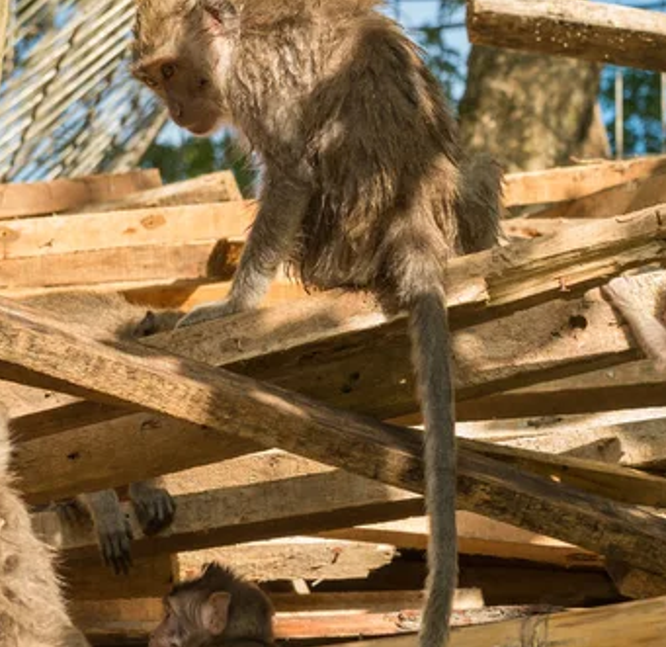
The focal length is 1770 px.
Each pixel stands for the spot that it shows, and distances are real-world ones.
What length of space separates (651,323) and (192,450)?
1.77 m

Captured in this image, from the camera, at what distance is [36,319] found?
524 centimetres

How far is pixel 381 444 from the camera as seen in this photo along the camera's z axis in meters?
5.54

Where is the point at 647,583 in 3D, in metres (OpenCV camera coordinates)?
(1.09, 0.90, 6.07)

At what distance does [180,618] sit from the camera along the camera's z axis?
6.33 m

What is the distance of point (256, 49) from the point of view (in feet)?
22.0

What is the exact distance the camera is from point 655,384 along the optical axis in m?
7.54

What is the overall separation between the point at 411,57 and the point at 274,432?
1.82 m

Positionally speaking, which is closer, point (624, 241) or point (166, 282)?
point (624, 241)

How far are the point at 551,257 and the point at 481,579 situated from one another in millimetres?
2802

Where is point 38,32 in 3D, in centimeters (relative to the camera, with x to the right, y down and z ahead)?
(-169, -167, 1030)

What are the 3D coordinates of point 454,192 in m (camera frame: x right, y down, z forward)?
(0.44, -0.48, 6.50)

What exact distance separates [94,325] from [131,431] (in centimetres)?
38

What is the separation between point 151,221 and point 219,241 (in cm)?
59

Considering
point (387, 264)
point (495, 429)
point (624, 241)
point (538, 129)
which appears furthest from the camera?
point (538, 129)

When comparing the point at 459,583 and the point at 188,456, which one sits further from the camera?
the point at 459,583

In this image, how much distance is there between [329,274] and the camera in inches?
250

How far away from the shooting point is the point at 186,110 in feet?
23.0

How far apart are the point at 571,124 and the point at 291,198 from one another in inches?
247

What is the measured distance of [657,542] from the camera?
588 cm

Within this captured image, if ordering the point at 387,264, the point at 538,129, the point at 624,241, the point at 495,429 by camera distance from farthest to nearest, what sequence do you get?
the point at 538,129 > the point at 495,429 > the point at 387,264 > the point at 624,241

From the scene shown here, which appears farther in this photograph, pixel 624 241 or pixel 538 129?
pixel 538 129

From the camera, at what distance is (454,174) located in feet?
21.4
